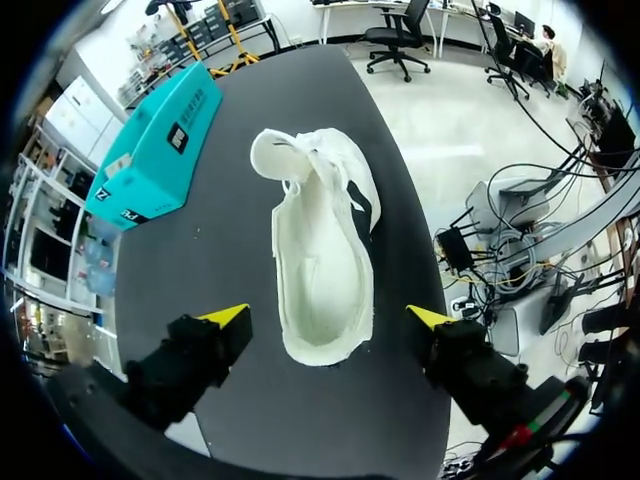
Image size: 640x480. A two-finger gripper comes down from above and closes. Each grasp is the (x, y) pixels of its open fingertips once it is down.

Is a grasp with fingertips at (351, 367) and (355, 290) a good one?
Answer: No

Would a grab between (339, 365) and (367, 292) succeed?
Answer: No

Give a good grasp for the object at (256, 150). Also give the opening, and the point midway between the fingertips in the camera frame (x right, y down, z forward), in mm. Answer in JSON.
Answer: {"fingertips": [[272, 257], [365, 233]], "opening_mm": 90, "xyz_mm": [-6, 10, 193]}

